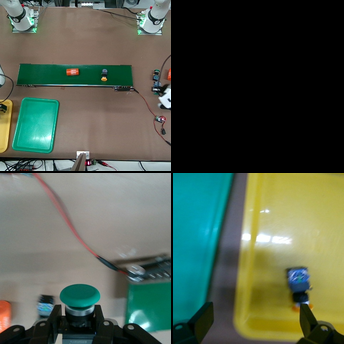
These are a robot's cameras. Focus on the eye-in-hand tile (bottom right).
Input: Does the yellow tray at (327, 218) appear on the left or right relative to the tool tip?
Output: Right, no doubt.
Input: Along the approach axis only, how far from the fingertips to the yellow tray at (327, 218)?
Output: Around 130mm to go.
